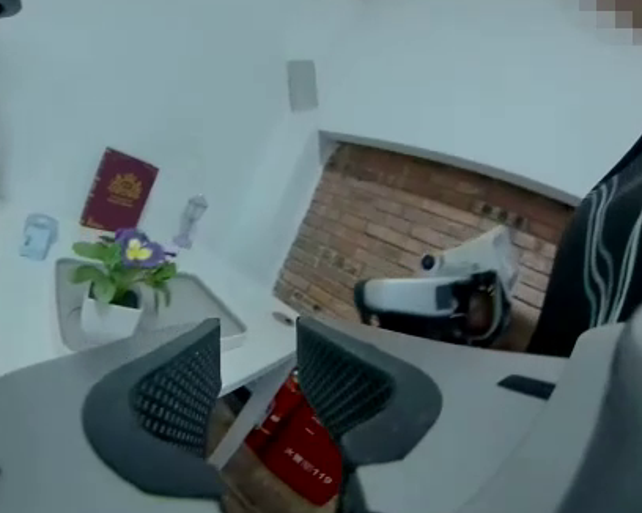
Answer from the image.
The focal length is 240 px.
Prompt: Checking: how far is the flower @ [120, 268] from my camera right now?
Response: Roughly 19.0 centimetres.

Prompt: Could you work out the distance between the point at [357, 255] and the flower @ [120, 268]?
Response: Roughly 92.0 centimetres.

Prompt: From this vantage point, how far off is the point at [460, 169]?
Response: Roughly 89.6 centimetres.

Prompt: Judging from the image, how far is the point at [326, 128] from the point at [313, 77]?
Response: Roughly 22.3 centimetres.

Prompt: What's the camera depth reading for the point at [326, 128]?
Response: Roughly 94.6 centimetres.

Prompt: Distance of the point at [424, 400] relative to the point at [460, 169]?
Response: Roughly 105.7 centimetres.

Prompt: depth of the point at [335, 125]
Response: Roughly 93.0 centimetres.

